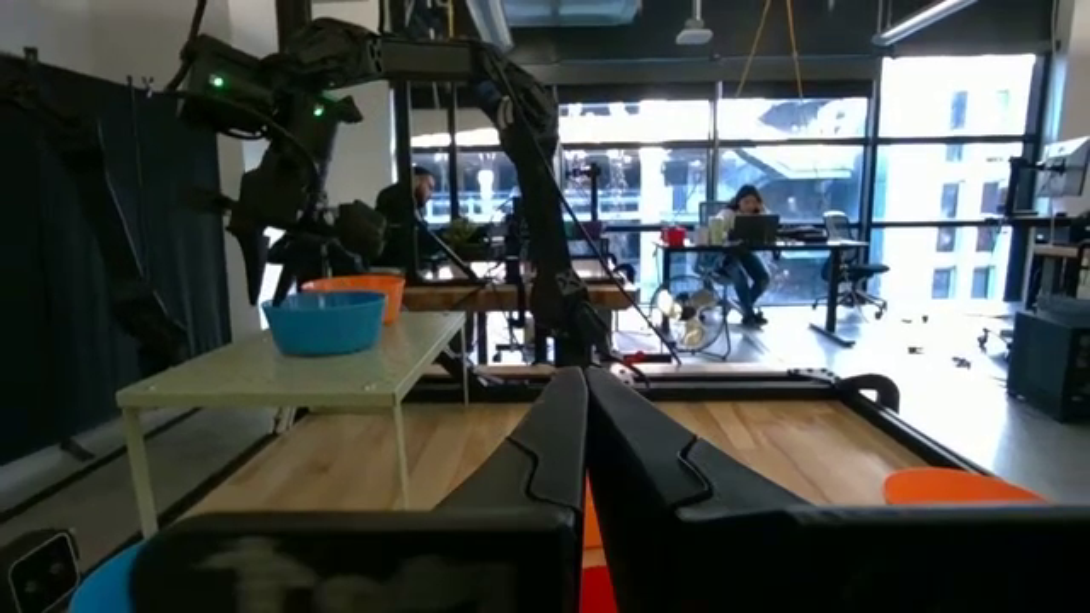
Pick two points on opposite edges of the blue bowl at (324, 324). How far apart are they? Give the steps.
True size ≈ 10.0 cm
Edge pixels: (270, 325), (381, 322)
Apparent size = sqrt((381 - 270)^2 + (325 - 322)^2) = 111 px
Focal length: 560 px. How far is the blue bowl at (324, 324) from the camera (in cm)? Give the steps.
Depth = focal length * true size / apparent size = 560 * 10.0 / 111 = 50.5 cm
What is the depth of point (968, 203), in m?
4.277
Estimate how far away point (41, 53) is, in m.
2.765
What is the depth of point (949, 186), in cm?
427.3
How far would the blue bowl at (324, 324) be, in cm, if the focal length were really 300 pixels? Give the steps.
Depth = focal length * true size / apparent size = 300 * 10.0 / 111 = 27.0 cm
